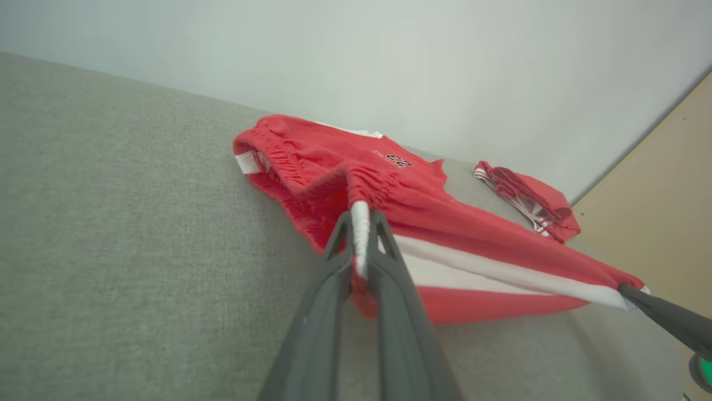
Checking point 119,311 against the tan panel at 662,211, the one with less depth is point 119,311.
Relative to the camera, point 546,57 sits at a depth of 658 millimetres.
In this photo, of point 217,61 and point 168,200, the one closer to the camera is point 168,200.
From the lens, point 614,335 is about 315 millimetres away.
